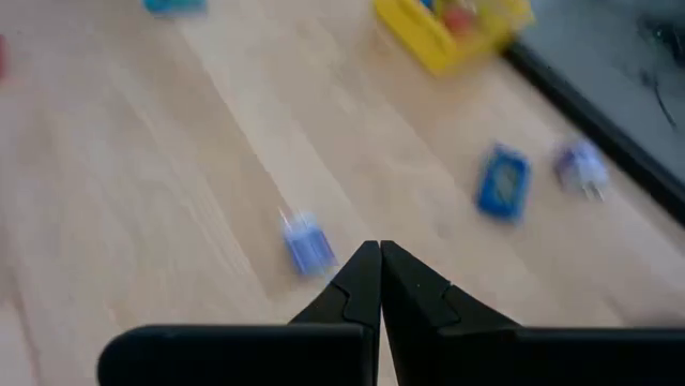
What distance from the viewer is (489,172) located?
309 mm

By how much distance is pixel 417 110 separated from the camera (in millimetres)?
352

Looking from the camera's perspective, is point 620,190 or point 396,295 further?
point 620,190

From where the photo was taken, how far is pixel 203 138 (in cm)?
30.8

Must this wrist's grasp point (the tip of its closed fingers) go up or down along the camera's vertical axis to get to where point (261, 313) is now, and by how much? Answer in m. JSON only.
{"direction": "down", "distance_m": 0.067}

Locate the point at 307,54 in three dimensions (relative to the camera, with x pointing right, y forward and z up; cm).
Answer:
(-3.9, 37.0, 14.9)

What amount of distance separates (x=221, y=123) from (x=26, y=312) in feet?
0.639

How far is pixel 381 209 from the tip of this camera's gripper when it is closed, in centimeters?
18.8

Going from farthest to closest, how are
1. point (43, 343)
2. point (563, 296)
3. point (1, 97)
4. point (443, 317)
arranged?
point (1, 97) → point (563, 296) → point (43, 343) → point (443, 317)

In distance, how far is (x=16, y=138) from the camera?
0.939ft

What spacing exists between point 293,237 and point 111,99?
0.224 metres

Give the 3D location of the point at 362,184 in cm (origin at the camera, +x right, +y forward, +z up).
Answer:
(1.6, 30.5, 0.7)

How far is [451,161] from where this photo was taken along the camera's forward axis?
0.328m

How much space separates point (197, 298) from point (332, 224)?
11.4cm

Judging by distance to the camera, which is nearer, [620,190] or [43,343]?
[43,343]

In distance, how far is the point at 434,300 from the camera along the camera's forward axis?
67 millimetres

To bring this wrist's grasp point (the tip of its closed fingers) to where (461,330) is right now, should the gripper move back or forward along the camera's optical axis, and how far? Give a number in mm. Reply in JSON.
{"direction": "back", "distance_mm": 54}

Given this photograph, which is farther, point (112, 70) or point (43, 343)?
point (112, 70)

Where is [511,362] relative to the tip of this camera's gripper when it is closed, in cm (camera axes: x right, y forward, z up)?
(0.7, -7.3, 0.1)

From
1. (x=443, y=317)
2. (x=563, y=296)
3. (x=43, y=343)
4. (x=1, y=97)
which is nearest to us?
(x=443, y=317)

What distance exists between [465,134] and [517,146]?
2.14 inches

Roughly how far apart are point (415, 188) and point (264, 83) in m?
0.181

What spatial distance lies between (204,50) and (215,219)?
0.191 meters

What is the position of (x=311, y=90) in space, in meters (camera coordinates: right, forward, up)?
(-0.033, 0.348, 0.103)

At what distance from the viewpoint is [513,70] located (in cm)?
39.6

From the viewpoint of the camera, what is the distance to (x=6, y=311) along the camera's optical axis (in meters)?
0.229

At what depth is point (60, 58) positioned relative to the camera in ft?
1.083
